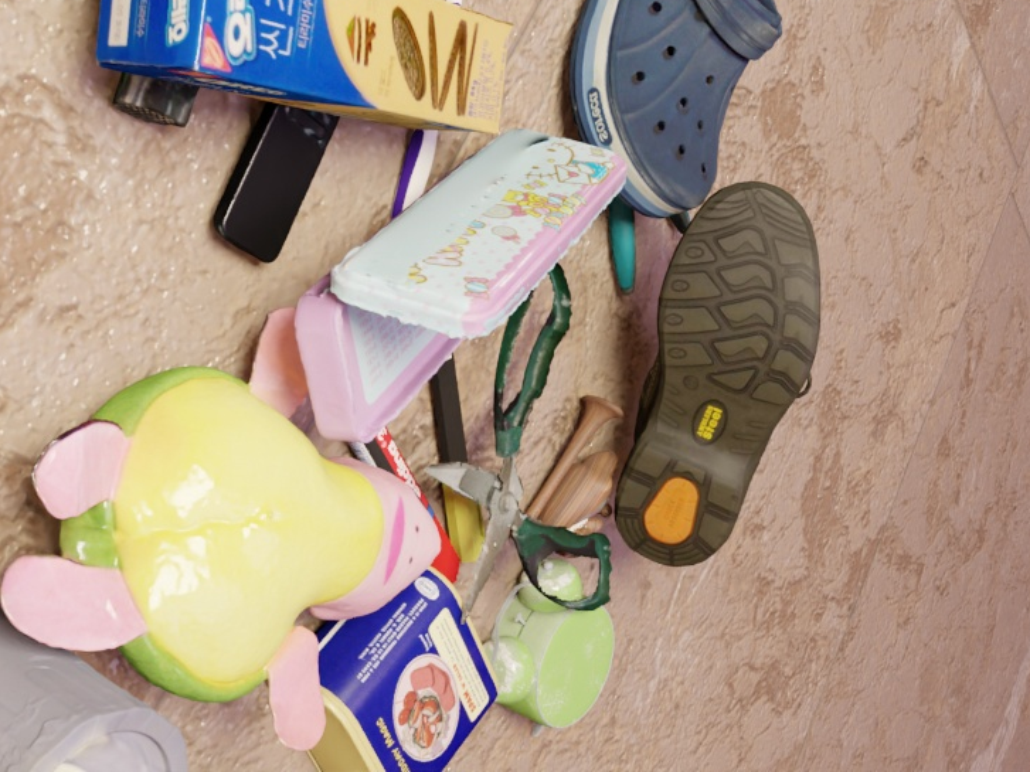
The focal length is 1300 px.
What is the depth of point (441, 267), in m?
0.572
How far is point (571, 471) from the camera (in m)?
0.779
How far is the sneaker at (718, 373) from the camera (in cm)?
81.3
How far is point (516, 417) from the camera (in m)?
0.720
